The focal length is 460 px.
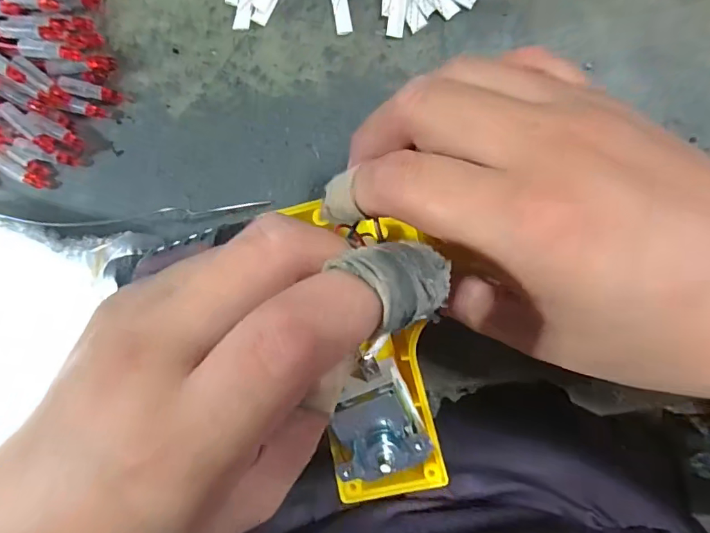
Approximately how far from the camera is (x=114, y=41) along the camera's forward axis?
0.675 feet

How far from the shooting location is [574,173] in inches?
4.48

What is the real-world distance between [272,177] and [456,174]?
11.0 cm

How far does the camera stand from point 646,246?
0.110m

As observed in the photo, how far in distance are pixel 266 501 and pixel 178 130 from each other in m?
0.158

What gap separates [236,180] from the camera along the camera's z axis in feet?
0.677

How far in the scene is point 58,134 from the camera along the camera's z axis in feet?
0.657

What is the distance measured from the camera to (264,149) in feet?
0.677

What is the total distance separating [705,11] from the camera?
0.205 metres

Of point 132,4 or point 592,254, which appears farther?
point 132,4

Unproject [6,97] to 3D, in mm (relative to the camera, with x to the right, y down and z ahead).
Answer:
(-150, -73, 192)

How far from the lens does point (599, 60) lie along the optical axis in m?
0.206

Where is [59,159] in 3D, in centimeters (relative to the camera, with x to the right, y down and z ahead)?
(-13.3, -4.9, 20.3)

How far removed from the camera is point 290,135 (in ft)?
0.680

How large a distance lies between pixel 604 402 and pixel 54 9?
0.970ft

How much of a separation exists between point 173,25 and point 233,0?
1.17 inches

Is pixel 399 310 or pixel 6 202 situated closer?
pixel 399 310

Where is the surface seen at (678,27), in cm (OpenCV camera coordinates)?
(14.2, -10.6, 20.6)

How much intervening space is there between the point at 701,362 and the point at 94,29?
0.259m

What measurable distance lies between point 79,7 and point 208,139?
0.085 m

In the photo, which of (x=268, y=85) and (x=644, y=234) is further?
(x=268, y=85)
